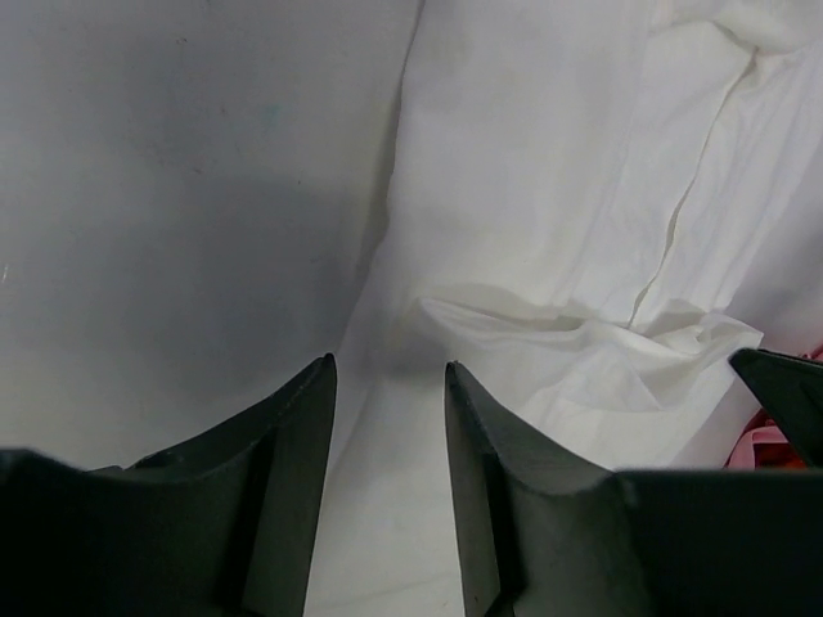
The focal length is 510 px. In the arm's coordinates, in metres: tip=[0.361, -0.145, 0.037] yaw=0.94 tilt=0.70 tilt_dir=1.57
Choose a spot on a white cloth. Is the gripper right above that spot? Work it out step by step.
White cloth: at (601, 160)
Where the gripper would land: (352, 337)
Gap right in the image ≈ 0.104 m
Gap up in the image ≈ 0.047 m
Image right, in the arm's axes = (cos(yaw), sin(yaw)) = (cos(0.94), sin(0.94)) = (0.590, 0.808)
Image up, in the arm's axes = (-sin(yaw), cos(yaw)) = (-0.808, 0.590)
Move = gap right × image right + gap up × image up = 0.104 × (0.590, 0.808) + 0.047 × (-0.808, 0.590) = (0.023, 0.112) m
Goal = tip + move = (0.361, -0.145) + (0.023, 0.112) = (0.384, -0.033) m
Length of the move = √(0.023² + 0.112²) = 0.114 m
Lined up (within 0.02 m)? 0.114 ≥ 0.02, so no
